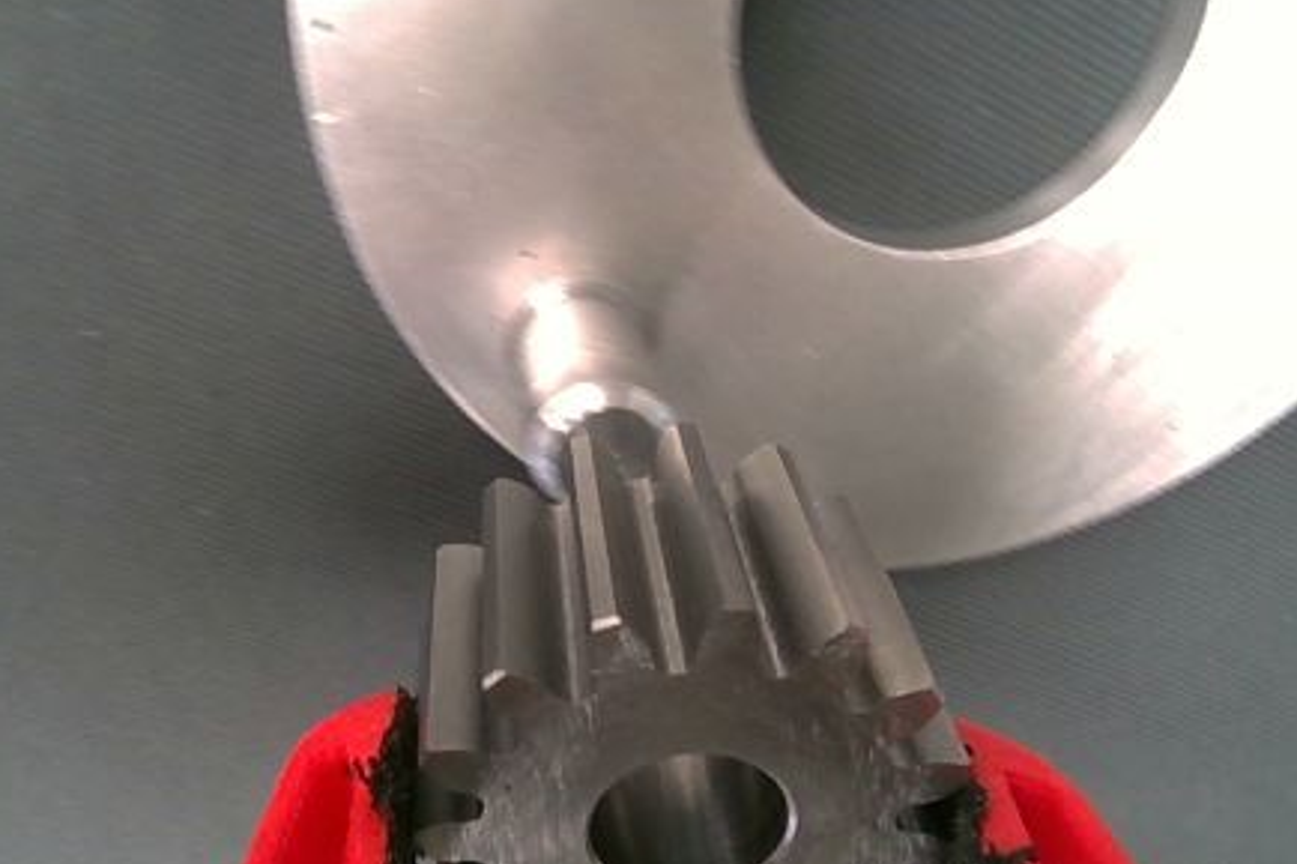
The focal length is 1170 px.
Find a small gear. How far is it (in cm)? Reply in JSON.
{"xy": [688, 736], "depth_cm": 8.1}
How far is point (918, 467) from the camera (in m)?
0.143
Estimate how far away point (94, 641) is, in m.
0.153
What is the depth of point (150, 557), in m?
0.147
